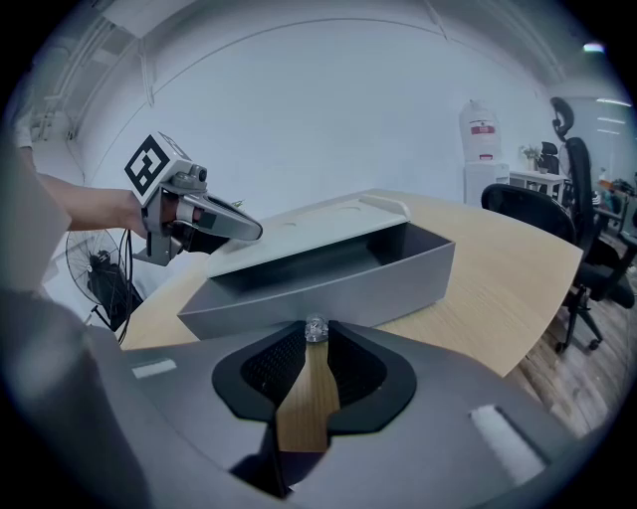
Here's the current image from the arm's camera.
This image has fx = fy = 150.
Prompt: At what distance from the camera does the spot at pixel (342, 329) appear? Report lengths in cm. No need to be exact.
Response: around 9 centimetres

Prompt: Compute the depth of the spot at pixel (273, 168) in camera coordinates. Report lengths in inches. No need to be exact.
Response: around 33 inches

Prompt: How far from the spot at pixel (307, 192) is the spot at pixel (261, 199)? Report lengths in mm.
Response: around 303 millimetres

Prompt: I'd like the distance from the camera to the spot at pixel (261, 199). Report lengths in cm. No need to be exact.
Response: around 92 centimetres

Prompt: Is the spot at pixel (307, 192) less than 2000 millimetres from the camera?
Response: yes

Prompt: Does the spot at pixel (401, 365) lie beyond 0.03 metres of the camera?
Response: yes

